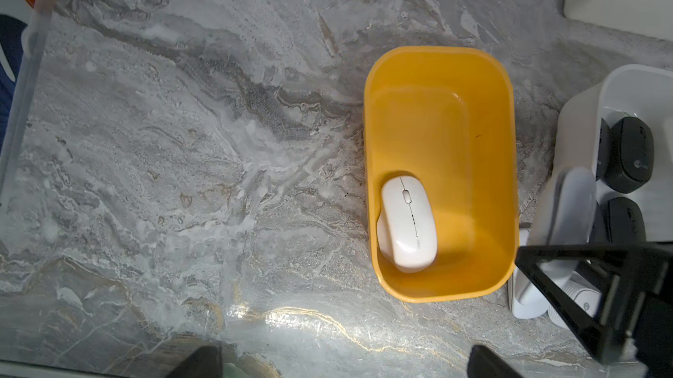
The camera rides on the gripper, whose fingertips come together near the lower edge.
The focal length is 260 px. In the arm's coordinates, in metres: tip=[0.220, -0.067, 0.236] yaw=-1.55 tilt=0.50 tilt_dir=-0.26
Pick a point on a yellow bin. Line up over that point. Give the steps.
Yellow bin: pixel (438, 111)
Going straight down, the gripper lands at: (317, 261)
Error right in the image ≈ 0.157 m
Error up in the image ≈ 0.177 m
Image right, in the arm's axes = (cos(yaw), sin(yaw)) = (cos(-1.55), sin(-1.55)) = (0.021, -1.000)
Image up, in the arm's axes = (-sin(yaw), cos(yaw)) = (1.000, 0.021)
Move = error right × image right + error up × image up = 0.157 × (0.021, -1.000) + 0.177 × (1.000, 0.021) = (0.180, -0.153) m
Target = tip + move = (0.220, -0.067) + (0.180, -0.153) = (0.400, -0.220) m
Distance to move = √(0.180² + (-0.153)²) = 0.236 m
Lined up already (within 0.02 m)? 0.236 ≥ 0.02, so no
